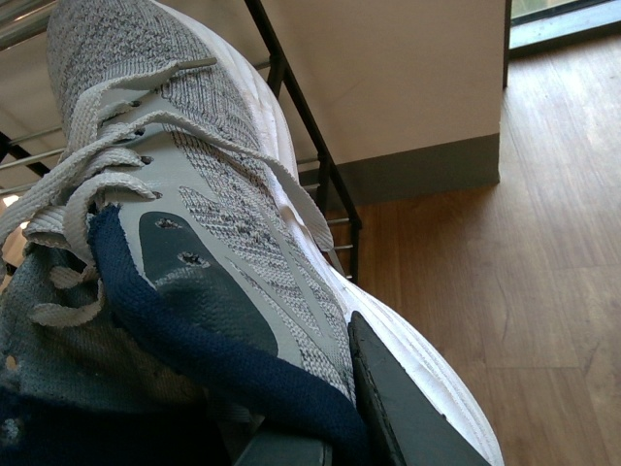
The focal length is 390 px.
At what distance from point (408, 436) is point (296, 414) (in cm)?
1.8

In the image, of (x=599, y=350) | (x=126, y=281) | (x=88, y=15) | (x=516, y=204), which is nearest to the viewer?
(x=126, y=281)

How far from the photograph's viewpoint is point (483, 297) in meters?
0.587

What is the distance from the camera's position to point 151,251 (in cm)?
7.1

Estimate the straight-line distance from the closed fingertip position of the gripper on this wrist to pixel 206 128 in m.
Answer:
0.073

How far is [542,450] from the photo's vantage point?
480 mm

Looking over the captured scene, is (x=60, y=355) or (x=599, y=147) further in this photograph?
(x=599, y=147)

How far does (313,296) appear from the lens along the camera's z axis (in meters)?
0.083

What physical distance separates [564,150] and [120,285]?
30.67 inches

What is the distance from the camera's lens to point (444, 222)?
0.677 meters

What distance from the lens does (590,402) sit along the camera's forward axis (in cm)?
48.6

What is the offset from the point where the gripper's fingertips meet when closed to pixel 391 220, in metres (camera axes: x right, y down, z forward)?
(0.142, -0.054, 0.615)

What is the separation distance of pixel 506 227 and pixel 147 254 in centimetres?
66.1

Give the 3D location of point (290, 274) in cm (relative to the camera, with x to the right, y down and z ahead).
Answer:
(-0.4, 0.8, 8.4)

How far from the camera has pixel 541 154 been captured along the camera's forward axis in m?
0.675

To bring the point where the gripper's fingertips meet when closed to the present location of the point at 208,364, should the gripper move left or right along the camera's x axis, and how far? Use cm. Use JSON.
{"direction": "left", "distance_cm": 2.4}

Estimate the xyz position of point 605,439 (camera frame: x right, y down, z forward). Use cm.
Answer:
(35.8, 24.5, 46.5)

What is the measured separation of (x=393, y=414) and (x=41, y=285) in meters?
0.099

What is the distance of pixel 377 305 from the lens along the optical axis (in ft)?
0.405

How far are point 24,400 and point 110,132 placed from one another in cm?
7.6

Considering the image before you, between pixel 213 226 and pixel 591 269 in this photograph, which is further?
pixel 591 269

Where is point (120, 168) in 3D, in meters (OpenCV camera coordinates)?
(-0.048, -0.017, 0.096)

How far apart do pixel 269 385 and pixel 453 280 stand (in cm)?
60.6

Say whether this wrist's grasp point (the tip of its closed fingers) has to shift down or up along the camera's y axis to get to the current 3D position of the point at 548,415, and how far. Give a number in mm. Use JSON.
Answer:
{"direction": "down", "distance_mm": 206}

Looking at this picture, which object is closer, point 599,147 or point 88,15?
point 88,15

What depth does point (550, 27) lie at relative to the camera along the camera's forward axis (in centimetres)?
75.5

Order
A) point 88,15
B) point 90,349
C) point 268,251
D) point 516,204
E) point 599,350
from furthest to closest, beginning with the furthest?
1. point 516,204
2. point 599,350
3. point 88,15
4. point 90,349
5. point 268,251
